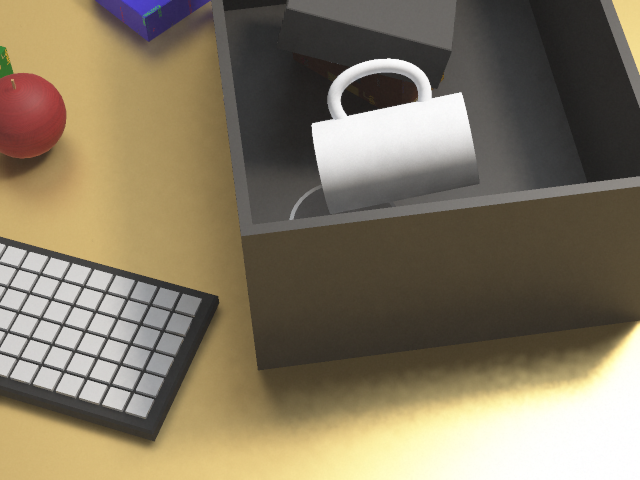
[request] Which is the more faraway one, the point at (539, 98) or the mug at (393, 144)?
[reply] The point at (539, 98)
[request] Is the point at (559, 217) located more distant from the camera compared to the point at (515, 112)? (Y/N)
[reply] N
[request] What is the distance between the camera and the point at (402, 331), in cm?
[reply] 107 centimeters
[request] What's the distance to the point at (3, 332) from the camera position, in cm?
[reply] 109 centimeters
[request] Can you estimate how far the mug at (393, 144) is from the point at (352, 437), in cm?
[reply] 22 centimeters
